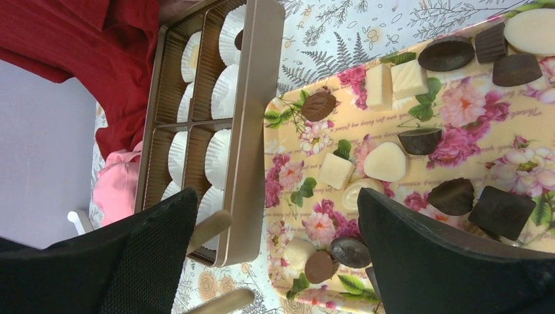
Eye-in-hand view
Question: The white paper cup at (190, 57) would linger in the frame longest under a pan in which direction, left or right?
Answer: Left

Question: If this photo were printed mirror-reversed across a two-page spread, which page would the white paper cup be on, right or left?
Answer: Right

